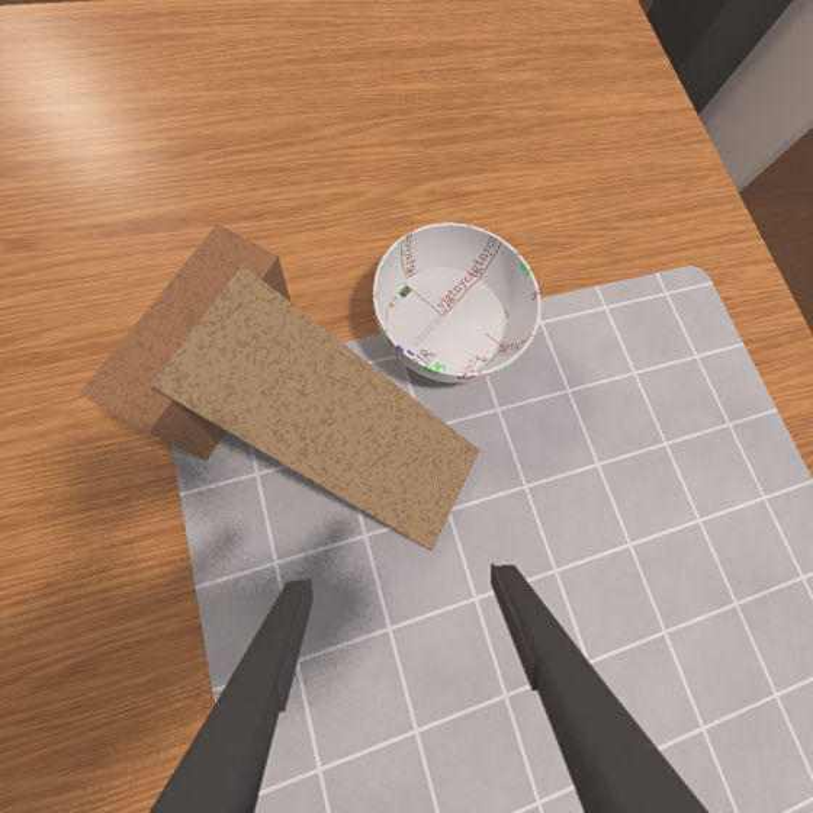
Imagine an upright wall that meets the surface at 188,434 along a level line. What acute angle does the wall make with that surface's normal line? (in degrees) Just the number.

90

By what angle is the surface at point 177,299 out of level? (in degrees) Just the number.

0

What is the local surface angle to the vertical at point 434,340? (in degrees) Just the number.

90

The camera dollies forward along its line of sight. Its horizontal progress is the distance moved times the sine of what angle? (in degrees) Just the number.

17

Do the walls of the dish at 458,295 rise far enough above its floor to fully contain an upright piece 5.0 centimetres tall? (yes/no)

no

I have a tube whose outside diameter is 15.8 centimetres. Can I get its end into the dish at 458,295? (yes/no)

no

